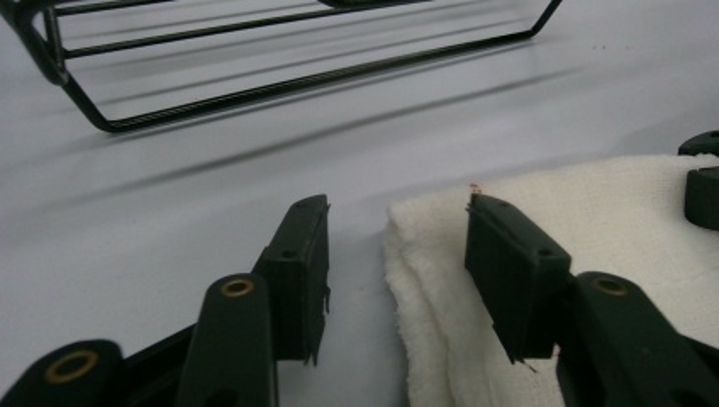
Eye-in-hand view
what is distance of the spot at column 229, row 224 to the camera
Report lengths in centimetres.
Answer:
11.5 cm.
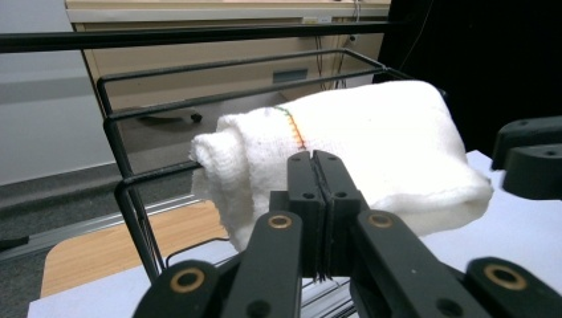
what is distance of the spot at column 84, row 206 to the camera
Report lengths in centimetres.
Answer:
119.3 cm.
